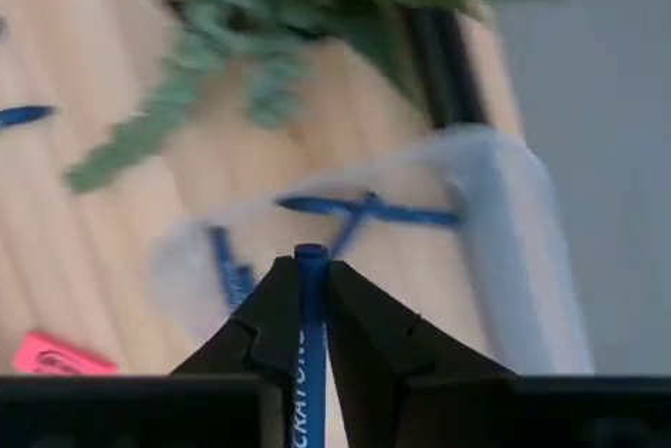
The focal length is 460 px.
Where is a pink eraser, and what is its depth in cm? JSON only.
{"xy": [46, 357], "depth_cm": 24.3}
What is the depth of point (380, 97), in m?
0.229
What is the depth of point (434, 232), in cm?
23.3
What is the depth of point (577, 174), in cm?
73.6
